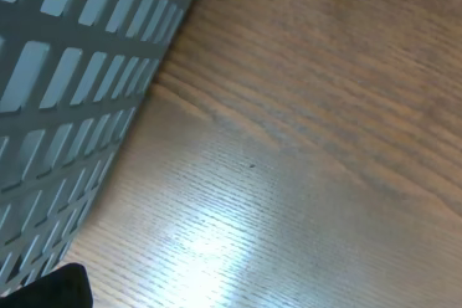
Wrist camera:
<question>What's the move from fingertips to the grey basket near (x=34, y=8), per gripper axis?</question>
<answer>You'd move 8 cm to the left, 6 cm up and 6 cm forward.</answer>
